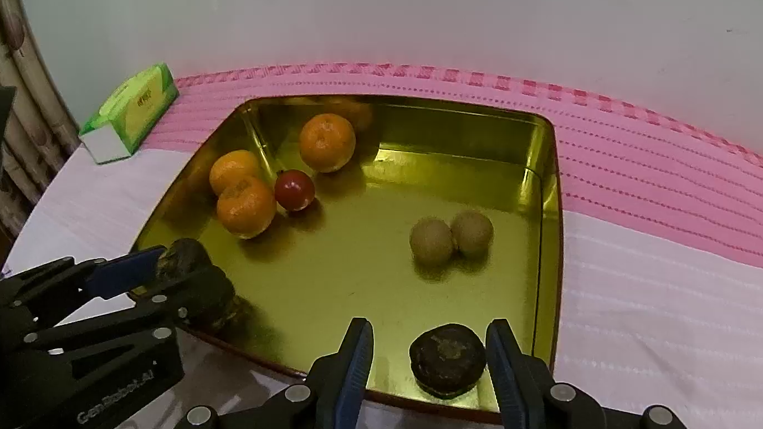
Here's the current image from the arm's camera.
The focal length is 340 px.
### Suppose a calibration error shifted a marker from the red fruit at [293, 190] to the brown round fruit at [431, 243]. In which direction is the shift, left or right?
Right

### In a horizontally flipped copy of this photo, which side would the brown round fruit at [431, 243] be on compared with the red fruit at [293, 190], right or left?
Left

